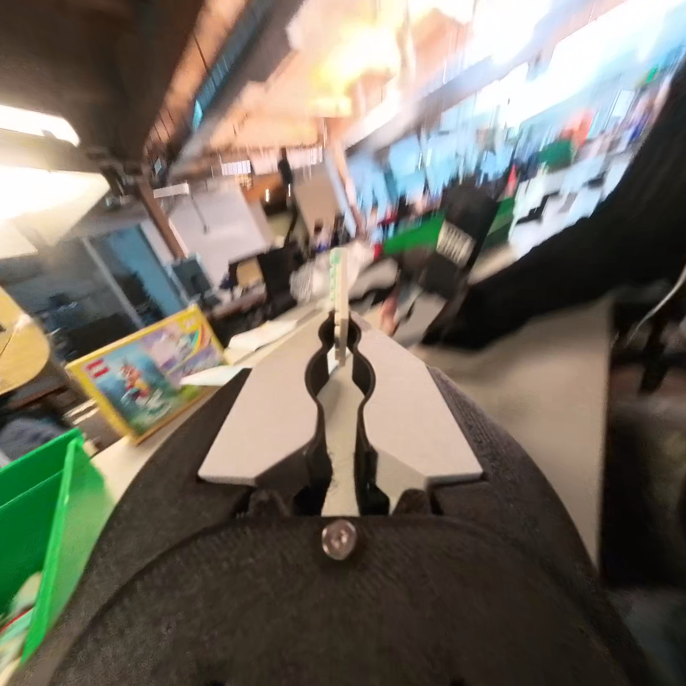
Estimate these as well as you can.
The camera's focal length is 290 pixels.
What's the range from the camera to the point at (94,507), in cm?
about 19.2 cm

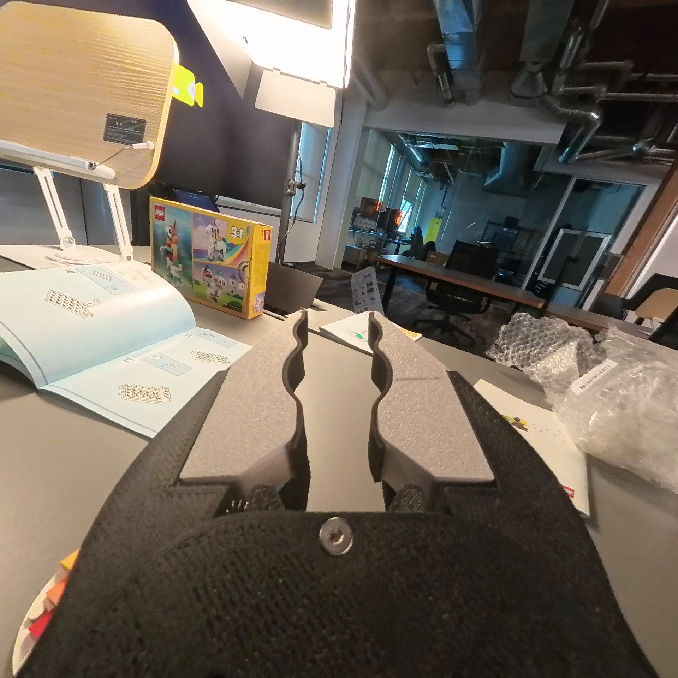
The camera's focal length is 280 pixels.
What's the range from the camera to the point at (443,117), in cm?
about 419.3 cm

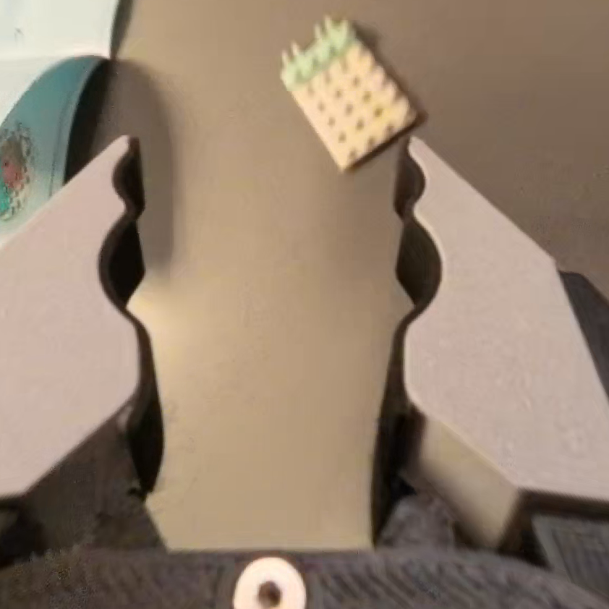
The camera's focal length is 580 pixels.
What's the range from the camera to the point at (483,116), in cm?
about 19.7 cm

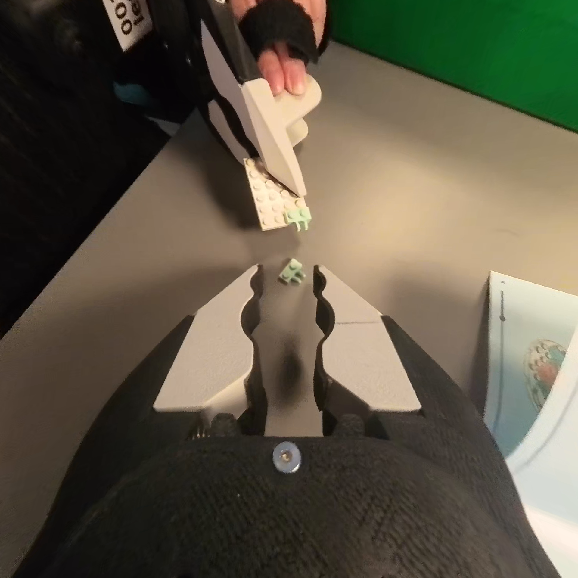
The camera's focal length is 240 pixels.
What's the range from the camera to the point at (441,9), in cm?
about 16.8 cm

